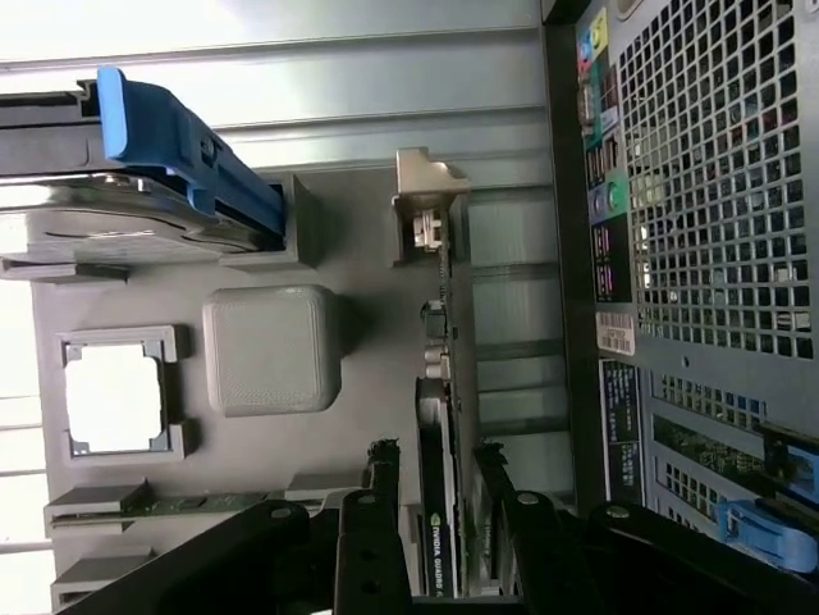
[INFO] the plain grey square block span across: 3 centimeters
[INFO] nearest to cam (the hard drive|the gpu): the hard drive
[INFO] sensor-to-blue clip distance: 11 centimeters
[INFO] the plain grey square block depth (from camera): 11 centimeters
